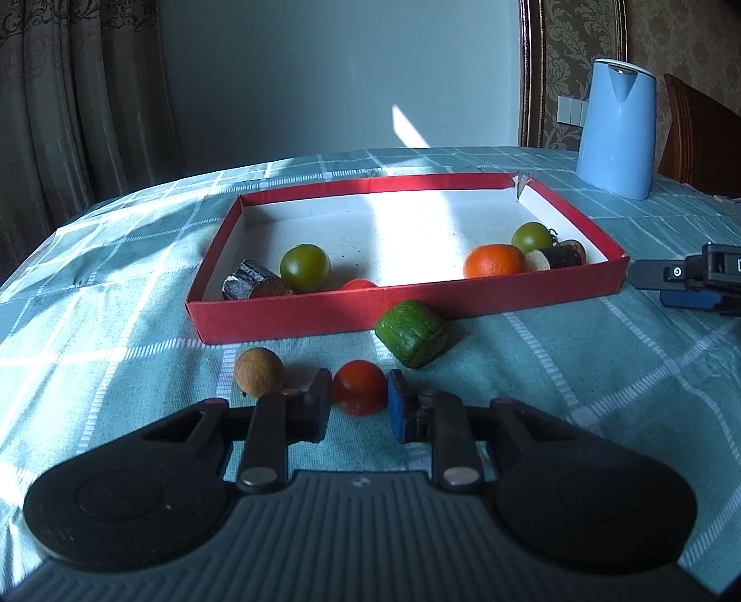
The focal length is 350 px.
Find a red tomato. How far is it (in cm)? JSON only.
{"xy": [359, 387], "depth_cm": 14.2}
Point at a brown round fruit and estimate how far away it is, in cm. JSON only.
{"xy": [258, 372], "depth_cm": 15.6}
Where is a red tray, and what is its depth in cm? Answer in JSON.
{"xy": [340, 311], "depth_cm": 19.1}
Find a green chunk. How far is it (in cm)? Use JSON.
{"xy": [412, 339], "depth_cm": 16.7}
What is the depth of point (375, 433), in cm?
14.7
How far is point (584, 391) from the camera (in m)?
0.154
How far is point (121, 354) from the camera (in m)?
0.191
